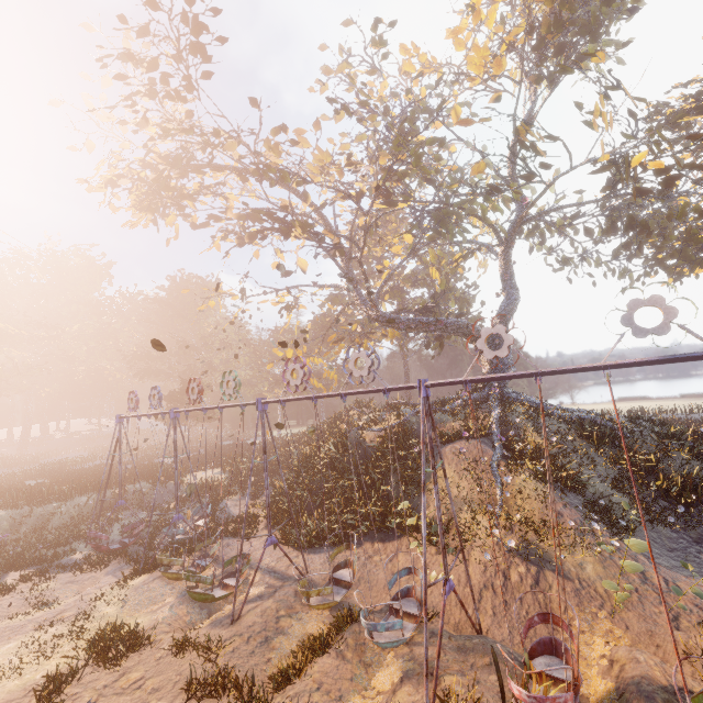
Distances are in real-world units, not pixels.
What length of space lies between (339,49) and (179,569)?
25.2 m

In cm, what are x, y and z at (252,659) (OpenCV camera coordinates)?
(-250, 775, 884)

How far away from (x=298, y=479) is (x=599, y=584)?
12.7 m

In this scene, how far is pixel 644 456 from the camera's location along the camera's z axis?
14523mm

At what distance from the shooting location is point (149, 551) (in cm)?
1595

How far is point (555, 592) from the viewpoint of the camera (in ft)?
32.4

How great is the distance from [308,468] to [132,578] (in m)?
8.87

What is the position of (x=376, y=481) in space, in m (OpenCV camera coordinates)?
(1.14, 5.99, 16.17)

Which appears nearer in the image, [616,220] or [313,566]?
[313,566]

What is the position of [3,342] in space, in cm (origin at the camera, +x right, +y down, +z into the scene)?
(-5072, -136, 5128)

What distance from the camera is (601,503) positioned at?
43.0ft

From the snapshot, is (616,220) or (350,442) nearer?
(350,442)

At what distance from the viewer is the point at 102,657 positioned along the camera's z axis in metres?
8.79

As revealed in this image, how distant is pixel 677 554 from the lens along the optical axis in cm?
1156

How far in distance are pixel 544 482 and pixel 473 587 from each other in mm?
4971

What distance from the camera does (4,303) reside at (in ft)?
176

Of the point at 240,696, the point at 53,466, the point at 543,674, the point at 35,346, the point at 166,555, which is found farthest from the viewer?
the point at 35,346

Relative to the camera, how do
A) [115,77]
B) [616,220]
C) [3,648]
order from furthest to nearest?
[616,220] > [115,77] > [3,648]

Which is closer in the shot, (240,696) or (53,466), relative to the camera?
(240,696)

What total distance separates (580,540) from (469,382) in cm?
799

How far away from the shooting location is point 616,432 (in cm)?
1625

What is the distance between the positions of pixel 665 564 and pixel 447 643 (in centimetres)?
770

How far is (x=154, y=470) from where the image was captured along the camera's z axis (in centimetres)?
2953
